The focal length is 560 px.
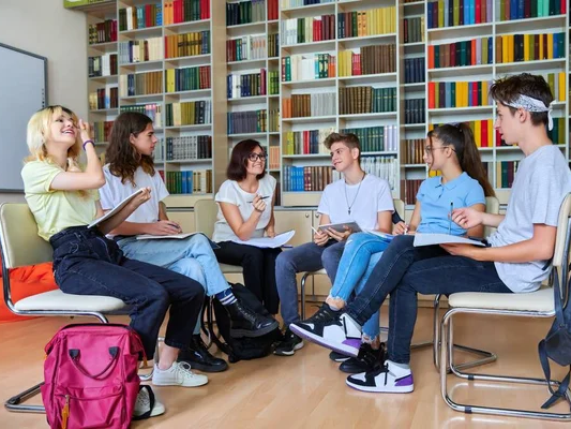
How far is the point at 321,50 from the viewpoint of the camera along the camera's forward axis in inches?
190

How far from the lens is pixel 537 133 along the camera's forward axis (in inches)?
76.6

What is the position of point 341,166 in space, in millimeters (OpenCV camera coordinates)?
(300, -256, 3023)

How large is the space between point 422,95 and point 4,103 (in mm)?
3342

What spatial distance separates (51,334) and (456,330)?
2.37 m

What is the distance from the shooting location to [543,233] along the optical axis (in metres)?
1.81

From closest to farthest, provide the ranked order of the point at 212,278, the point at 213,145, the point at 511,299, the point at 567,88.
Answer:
the point at 511,299, the point at 212,278, the point at 567,88, the point at 213,145

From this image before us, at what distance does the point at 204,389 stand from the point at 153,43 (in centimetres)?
378

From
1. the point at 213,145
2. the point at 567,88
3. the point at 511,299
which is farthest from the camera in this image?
the point at 213,145

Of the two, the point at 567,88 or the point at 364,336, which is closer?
the point at 364,336

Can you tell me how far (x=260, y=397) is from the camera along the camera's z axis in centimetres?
214

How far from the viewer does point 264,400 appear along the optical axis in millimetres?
2100

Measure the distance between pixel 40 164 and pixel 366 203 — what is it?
1.60 metres

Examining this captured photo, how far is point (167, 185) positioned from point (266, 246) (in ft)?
8.03

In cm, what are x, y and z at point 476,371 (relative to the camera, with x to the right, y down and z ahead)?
(84, 69, 246)

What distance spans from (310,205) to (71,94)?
8.26 feet

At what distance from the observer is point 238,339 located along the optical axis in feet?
8.71

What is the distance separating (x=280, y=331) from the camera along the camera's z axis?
2.91 m

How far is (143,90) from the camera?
5182mm

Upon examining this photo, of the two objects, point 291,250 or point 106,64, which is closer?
point 291,250

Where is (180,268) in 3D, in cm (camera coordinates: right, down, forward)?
(-45, 23, 240)

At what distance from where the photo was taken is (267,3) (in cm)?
478
